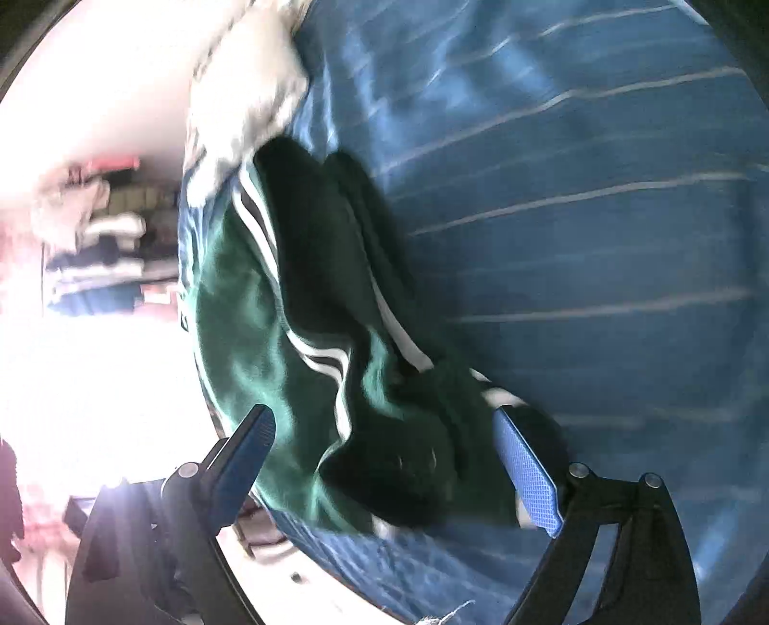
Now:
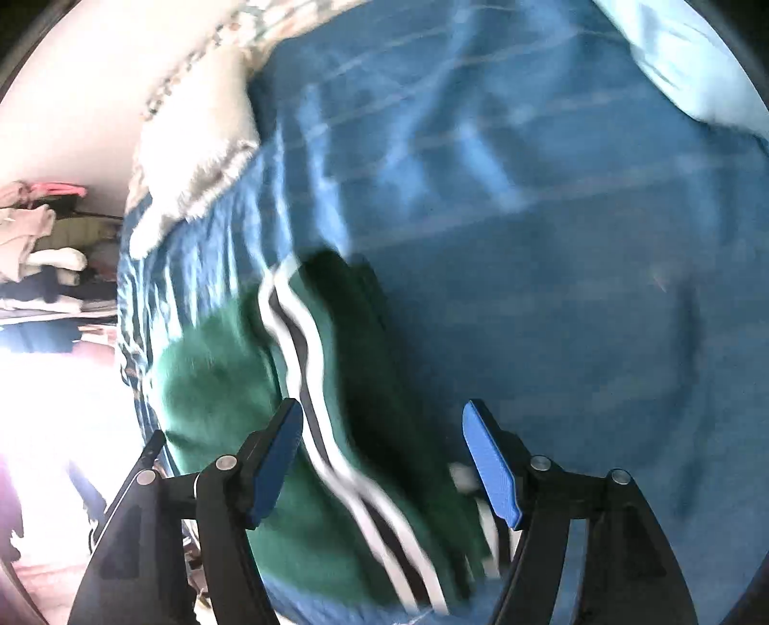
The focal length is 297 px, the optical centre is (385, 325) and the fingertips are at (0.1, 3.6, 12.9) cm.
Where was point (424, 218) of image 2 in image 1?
[469, 122]
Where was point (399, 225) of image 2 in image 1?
[445, 132]
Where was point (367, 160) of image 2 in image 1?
[411, 82]
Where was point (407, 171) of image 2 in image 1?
[450, 84]
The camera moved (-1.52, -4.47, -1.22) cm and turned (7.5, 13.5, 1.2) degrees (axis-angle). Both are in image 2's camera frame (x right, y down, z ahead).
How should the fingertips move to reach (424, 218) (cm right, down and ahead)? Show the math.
Match in image 1: (469, 122)
Lens distortion: too large to triangulate
Depth by eye ≈ 21.9 cm
Right of the camera ≈ 3.1 cm
Down from the camera ≈ -8.3 cm
Offset = (right, down, depth) - fingertips = (3.1, -8.3, 21.9) - (0.1, 3.6, 12.9) = (3.0, -11.9, 9.0) cm
Is that point where the fingertips would close? no
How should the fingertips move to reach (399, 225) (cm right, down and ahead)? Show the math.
Match in image 1: (445, 132)
Lens distortion: too large to triangulate
Depth by eye ≈ 22.9 cm
Right of the camera ≈ 1.2 cm
Down from the camera ≈ -8.0 cm
Offset = (right, down, depth) - fingertips = (1.2, -8.0, 22.9) - (0.1, 3.6, 12.9) = (1.1, -11.6, 10.0) cm
Is that point where the fingertips would close? no
